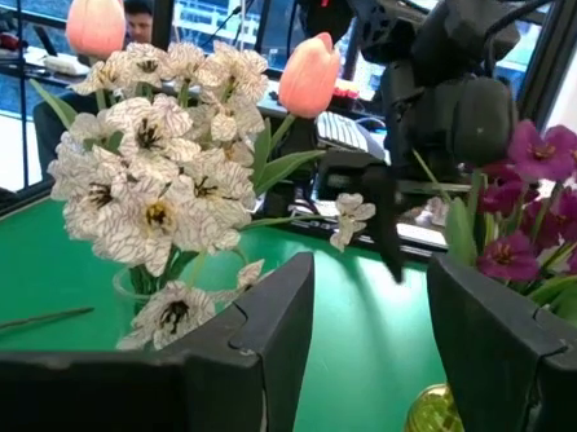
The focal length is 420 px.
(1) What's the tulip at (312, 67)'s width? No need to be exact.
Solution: approximately 30 mm
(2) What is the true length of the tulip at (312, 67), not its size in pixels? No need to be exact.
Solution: approximately 49 mm
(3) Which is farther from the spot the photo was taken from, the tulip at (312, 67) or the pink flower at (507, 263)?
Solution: the tulip
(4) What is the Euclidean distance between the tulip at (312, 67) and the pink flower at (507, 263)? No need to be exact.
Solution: approximately 153 mm
